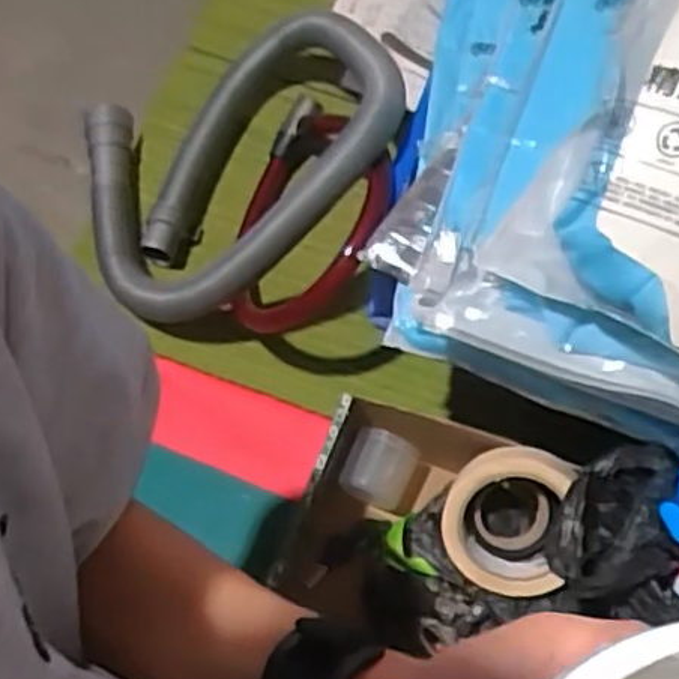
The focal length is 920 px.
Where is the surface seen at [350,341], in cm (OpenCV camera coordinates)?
(1.0, 0.2, 78.7)

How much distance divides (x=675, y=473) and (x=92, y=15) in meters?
1.618

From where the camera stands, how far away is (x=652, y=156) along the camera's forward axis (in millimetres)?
484

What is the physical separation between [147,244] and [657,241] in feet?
1.506

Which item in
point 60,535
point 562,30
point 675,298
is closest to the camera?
point 60,535

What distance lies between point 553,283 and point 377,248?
0.160 metres

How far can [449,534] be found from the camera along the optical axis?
670 millimetres

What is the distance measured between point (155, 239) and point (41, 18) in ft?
4.149

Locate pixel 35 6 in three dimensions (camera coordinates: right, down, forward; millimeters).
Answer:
(-599, -655, 1851)

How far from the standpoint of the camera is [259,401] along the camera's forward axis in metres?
0.770

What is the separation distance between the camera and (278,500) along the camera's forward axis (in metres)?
0.741

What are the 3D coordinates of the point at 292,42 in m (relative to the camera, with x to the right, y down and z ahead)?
(-0.044, -0.274, 0.861)

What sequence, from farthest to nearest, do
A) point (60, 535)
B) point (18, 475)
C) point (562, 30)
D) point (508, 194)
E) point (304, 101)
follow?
point (304, 101) → point (562, 30) → point (508, 194) → point (60, 535) → point (18, 475)

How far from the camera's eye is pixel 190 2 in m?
1.794

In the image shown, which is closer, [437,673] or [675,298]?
[437,673]

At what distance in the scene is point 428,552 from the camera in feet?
2.248

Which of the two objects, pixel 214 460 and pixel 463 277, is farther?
pixel 214 460

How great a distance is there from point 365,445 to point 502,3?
35.2 centimetres

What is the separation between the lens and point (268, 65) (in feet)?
2.946

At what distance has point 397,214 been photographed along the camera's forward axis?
2.182 feet

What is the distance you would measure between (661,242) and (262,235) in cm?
34.0

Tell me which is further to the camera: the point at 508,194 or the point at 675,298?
the point at 508,194

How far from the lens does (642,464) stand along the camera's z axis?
568 mm
